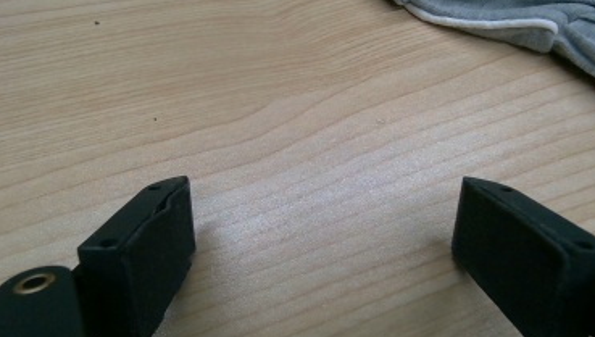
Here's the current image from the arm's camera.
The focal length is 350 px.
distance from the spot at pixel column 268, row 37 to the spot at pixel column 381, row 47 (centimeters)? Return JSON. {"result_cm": 4.7}
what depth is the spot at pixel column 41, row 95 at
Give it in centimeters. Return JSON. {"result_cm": 13.1}
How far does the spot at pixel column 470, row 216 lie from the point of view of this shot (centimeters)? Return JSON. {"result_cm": 8.3}
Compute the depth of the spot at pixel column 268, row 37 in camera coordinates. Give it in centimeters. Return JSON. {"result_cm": 14.8}
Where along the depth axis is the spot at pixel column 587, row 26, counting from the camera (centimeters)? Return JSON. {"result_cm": 13.9}
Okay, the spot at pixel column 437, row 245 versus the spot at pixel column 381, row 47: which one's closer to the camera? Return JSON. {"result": "spot at pixel column 437, row 245"}
